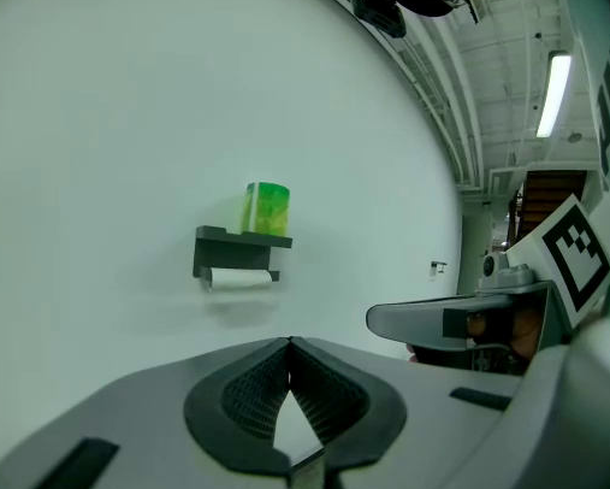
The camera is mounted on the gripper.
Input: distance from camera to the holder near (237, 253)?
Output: 373 millimetres.
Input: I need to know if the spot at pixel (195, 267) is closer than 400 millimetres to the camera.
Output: Yes.
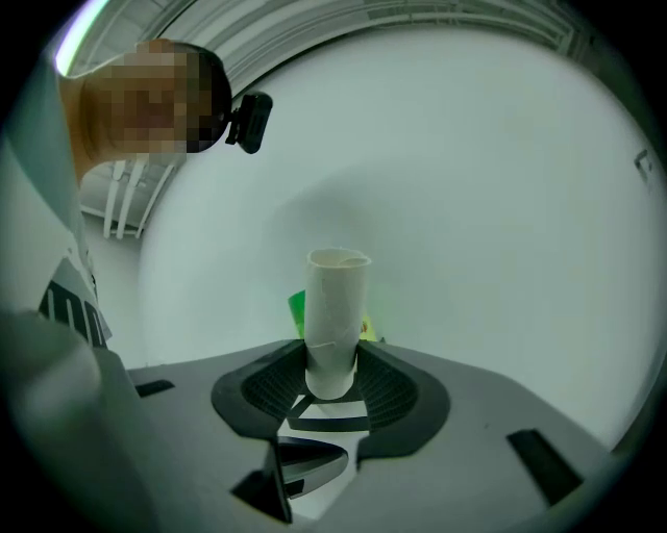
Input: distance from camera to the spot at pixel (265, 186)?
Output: 347 millimetres.
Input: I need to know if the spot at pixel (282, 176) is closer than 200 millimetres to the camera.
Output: No.
